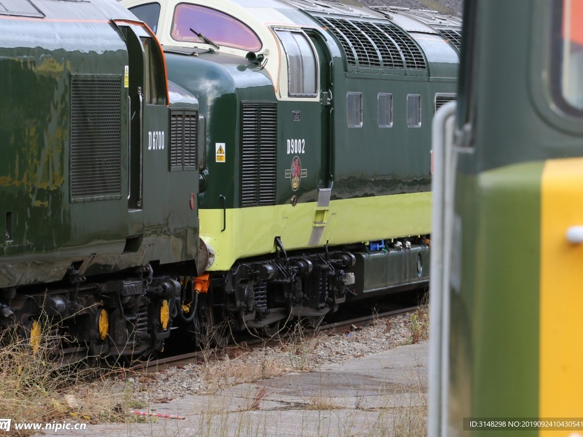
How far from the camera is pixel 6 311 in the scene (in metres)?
17.7

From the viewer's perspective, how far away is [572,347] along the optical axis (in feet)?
17.7

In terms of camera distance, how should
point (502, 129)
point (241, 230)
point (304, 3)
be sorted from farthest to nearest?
1. point (304, 3)
2. point (241, 230)
3. point (502, 129)

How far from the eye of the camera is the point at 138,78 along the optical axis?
2013cm

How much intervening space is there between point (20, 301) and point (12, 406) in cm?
355

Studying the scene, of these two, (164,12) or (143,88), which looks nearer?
(143,88)

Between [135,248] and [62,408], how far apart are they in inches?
194

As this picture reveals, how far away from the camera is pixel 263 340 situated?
78.7 ft

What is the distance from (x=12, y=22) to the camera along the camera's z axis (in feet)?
56.0

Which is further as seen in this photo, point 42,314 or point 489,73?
point 42,314

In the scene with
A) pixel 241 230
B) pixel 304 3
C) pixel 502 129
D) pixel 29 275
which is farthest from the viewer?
pixel 304 3

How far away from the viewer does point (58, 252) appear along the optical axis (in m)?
18.0

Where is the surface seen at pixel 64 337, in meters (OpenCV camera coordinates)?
(-1.85, 0.97, 18.21)

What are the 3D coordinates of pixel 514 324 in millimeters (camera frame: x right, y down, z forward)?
(543, 257, 5448)

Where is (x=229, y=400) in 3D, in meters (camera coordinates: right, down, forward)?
(-0.48, 1.41, 17.37)

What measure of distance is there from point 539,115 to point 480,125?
0.18m

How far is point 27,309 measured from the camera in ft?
61.1

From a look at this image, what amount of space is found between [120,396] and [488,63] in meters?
11.7

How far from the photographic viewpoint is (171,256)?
2185 cm

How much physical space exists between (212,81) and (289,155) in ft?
6.62

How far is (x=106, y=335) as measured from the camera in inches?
807

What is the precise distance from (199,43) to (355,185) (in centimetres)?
302

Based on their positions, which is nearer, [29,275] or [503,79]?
[503,79]
